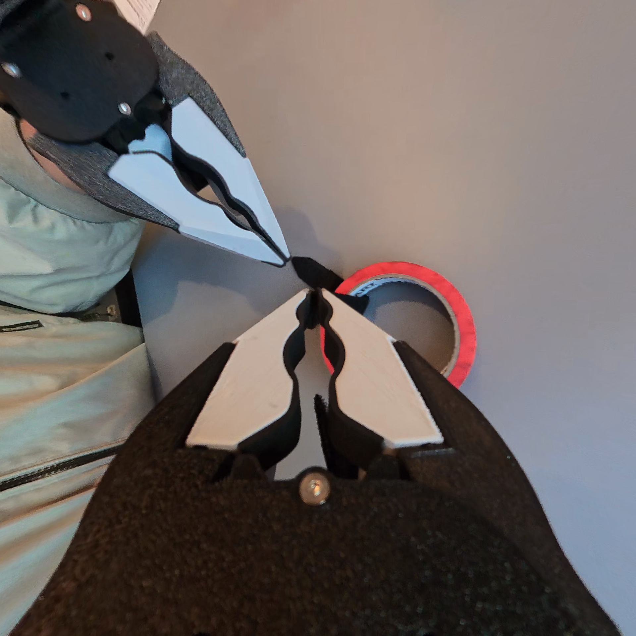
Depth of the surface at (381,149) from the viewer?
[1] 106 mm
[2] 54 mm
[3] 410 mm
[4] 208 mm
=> [4]
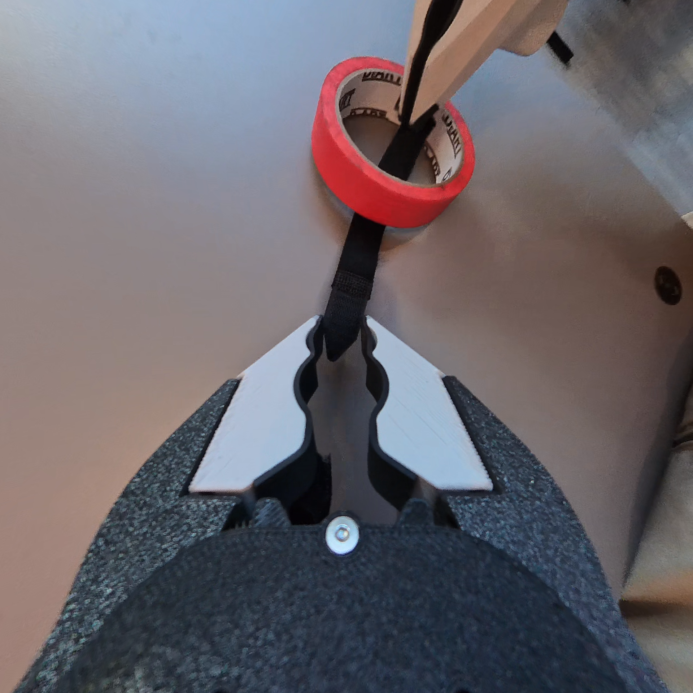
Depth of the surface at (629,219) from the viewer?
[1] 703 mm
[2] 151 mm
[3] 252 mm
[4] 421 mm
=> [3]
